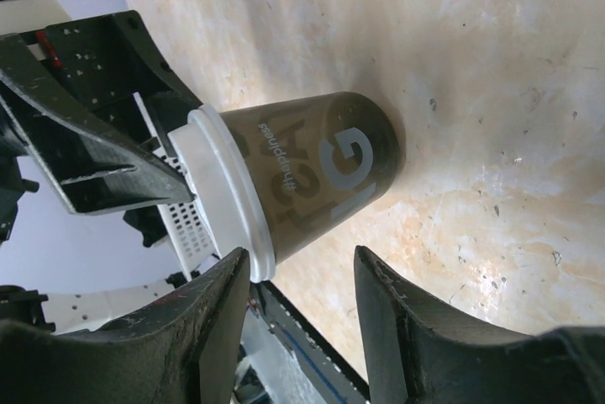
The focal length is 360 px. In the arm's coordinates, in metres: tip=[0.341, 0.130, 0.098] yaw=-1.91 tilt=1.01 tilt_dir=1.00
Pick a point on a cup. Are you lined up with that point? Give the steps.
Cup: pixel (316, 177)
Where the gripper would land if lowered vertically: (443, 189)
Error right in the image: about -0.028 m
Error up in the image: about 0.012 m
Image right, in the arm's axes = (cos(yaw), sin(yaw)) = (cos(-1.91), sin(-1.91)) = (-0.333, -0.943)
Image up, in the arm's axes = (-sin(yaw), cos(yaw)) = (0.943, -0.333)
Move = error right * image right + error up * image up = -0.028 * (-0.333, -0.943) + 0.012 * (0.943, -0.333) = (0.021, 0.022) m
New position = tip + move = (0.341, 0.130) + (0.021, 0.022) = (0.362, 0.152) m
Distance to move = sqrt(0.021^2 + 0.022^2) = 0.030 m
Lined up (within 0.02 m)? 0.030 >= 0.02, so no
